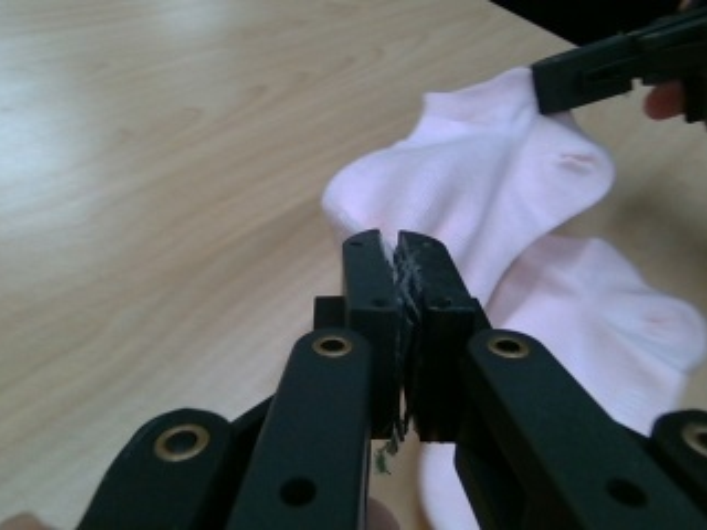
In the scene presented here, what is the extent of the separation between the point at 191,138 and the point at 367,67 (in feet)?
0.510

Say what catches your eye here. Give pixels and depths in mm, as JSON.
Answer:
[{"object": "sock", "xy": [476, 188], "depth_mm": 172}]

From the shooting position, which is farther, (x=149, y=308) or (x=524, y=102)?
(x=524, y=102)

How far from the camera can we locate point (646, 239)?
0.280m

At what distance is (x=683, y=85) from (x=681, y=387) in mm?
132

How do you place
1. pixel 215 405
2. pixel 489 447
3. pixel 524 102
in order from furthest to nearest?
pixel 524 102 > pixel 215 405 > pixel 489 447

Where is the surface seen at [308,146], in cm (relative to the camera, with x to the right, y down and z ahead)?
(-2.5, -6.5, 26.4)

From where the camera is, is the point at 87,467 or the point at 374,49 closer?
the point at 87,467

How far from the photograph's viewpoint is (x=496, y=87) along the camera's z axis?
0.221m

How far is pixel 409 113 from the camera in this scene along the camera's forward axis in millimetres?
313

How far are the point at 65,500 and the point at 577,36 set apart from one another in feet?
1.998

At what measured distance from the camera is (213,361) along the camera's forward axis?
168mm

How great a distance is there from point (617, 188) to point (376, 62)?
0.186 m

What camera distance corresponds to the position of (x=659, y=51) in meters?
0.198

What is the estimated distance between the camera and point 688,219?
30.6cm

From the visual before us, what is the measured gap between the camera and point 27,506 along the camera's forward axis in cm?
12.7

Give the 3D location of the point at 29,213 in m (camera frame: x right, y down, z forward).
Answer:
(-0.132, -0.021, 0.191)

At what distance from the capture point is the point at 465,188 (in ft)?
0.554
